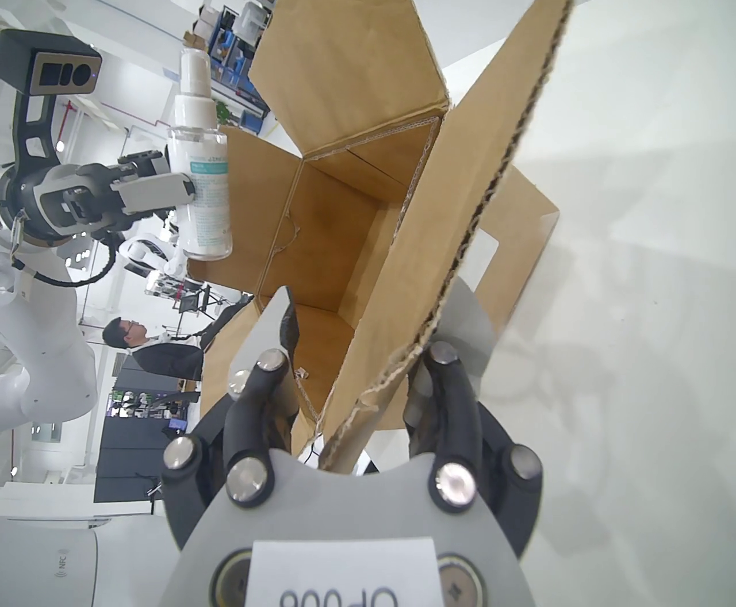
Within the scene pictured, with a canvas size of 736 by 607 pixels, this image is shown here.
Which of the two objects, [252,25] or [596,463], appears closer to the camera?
[596,463]

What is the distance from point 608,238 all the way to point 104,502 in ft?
21.35

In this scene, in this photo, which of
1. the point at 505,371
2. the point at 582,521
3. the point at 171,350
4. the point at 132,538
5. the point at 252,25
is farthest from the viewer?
the point at 252,25

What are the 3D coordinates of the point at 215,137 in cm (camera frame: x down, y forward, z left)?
(-11.0, 18.7, 10.2)

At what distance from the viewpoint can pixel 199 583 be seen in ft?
0.14

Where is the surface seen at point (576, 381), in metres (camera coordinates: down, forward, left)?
(0.068, 0.201, -0.165)

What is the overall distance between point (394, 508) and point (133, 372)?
18.150 ft

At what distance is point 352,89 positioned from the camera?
0.23m

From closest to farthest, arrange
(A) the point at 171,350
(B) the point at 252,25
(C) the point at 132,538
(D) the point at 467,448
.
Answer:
(D) the point at 467,448 < (C) the point at 132,538 < (A) the point at 171,350 < (B) the point at 252,25

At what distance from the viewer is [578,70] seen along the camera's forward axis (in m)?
0.25

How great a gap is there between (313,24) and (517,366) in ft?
1.08

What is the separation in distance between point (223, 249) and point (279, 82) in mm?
200

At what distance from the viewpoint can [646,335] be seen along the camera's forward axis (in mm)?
175

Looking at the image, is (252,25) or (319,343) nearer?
(319,343)

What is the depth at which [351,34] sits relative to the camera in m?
0.19

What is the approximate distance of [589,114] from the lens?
0.24 m

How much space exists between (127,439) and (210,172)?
591.0cm

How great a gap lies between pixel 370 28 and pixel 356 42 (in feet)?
0.06

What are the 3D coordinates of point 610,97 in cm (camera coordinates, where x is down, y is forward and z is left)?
(-18.0, 22.6, -22.9)

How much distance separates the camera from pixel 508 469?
0.06 meters

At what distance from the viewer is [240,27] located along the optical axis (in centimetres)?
365.4

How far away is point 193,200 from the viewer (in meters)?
0.20

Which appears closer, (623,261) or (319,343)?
(623,261)
